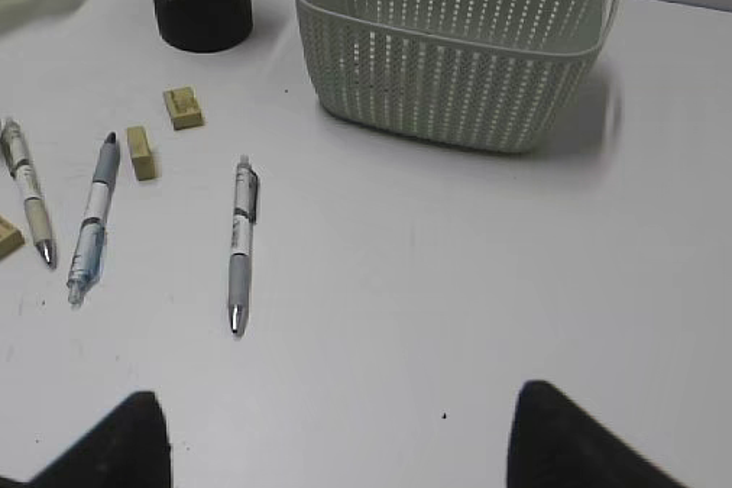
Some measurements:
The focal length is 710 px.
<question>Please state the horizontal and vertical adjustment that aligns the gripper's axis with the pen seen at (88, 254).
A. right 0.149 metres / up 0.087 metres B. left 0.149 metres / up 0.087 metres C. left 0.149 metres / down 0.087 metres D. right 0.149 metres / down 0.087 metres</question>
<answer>C</answer>
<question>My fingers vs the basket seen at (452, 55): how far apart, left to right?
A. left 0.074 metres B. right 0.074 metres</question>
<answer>B</answer>
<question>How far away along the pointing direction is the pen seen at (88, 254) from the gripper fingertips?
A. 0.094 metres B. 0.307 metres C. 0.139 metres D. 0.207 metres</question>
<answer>B</answer>
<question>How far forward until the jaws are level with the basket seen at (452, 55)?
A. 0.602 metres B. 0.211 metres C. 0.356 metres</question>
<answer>C</answer>
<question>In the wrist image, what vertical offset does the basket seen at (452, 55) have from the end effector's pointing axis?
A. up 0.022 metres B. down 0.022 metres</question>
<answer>A</answer>
